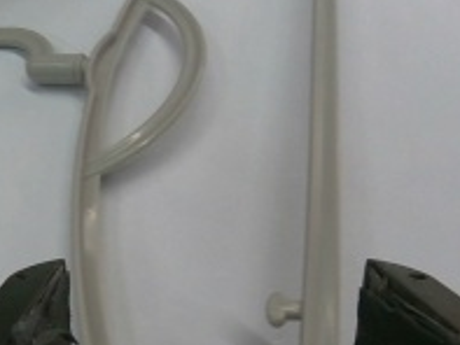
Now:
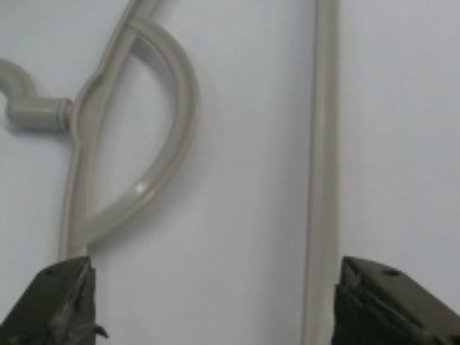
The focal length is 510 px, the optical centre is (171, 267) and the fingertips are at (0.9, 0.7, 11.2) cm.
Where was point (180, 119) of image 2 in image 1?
[185, 77]
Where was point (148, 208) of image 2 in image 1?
[156, 150]
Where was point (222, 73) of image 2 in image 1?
[228, 38]
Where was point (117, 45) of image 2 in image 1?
[130, 11]
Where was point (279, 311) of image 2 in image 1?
[283, 232]
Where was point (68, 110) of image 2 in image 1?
[84, 64]
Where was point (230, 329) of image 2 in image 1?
[236, 248]
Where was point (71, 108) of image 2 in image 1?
[86, 62]
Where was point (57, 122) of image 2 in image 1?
[73, 75]
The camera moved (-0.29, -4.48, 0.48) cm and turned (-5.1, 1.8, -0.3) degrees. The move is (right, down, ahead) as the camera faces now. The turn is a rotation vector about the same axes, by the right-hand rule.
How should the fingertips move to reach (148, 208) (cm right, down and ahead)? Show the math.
In image 1: (156, 150)
Lens distortion: small
Corrected for the turn = (156, 150) rotated by (5.1, -1.8, 0.3) degrees = (140, 101)
Shift in y = 101 − 208 = -107 px
Pixels from centre = 101 − 267 = -166 px
Depth = (focal length × move down − pixels from centre × move ahead) ÷ shift = (510 × (-4.48) − (-166) × 0.48) ÷ (-107) = (-2284.8 − (-79.68)) ÷ (-107) = -2205.12 ÷ (-107) = 20.6 cm
Right of the camera = (x − centre x) × depth ÷ focal length = (148 − 171) × 20.6 ÷ 510 = -0.9 cm
Down from the camera = (y − centre y) × depth ÷ focal length = (208 − 267) × 20.6 ÷ 510 = -2.4 cm
Offset = (right, down, depth) − fingertips = (-0.9, -2.4, 20.6) − (0.9, 0.7, 11.2) = (-1.8, -3.1, 9.4) cm
Would closing now pinch that exact spot? no
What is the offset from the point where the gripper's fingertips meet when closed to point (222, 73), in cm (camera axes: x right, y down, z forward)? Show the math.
In image 1: (228, 38)
Lens distortion: small
Corrected for the turn = (228, 38) rotated by (5.1, -1.8, 0.3) degrees = (215, -18)
Shift in y = -18 − 73 = -91 px
Pixels from centre = -18 − 267 = -285 px
Depth = (focal length × move down − pixels from centre × move ahead) ÷ shift = (510 × (-4.48) − (-285) × 0.48) ÷ (-91) = (-2284.8 − (-136.8)) ÷ (-91) = -2148 ÷ (-91) = 23.6 cm
Right of the camera = (x − centre x) × depth ÷ focal length = (222 − 171) × 23.6 ÷ 510 = 2.4 cm
Down from the camera = (y − centre y) × depth ÷ focal length = (73 − 267) × 23.6 ÷ 510 = -9.0 cm
Offset = (right, down, depth) − fingertips = (2.4, -9.0, 23.6) − (0.9, 0.7, 11.2) = (1.5, -9.7, 12.4) cm
Would closing now pinch that exact spot? no
